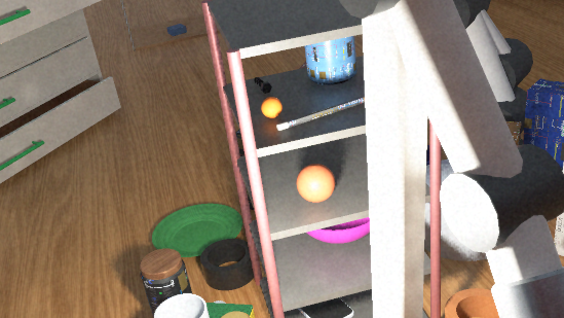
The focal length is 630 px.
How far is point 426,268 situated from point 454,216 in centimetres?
44.7

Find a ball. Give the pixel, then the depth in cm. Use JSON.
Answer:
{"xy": [315, 182], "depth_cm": 90.0}

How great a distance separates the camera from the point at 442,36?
492 mm

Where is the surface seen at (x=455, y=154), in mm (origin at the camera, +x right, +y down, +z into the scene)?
(144, -3, 525)

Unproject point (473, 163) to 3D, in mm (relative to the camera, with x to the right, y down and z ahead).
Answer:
(156, 4, 518)

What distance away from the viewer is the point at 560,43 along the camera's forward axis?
209.1 cm

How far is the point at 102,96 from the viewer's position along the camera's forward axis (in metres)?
1.977

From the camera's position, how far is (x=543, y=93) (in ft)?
4.137

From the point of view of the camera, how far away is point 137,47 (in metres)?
2.598

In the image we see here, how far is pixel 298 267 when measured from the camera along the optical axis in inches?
40.17

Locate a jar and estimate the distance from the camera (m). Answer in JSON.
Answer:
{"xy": [163, 276], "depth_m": 1.097}

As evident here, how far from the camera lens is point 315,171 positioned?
906mm

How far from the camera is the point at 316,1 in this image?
886 mm
